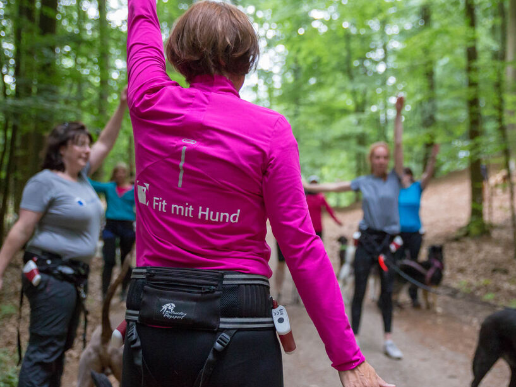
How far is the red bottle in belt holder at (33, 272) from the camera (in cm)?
290.2
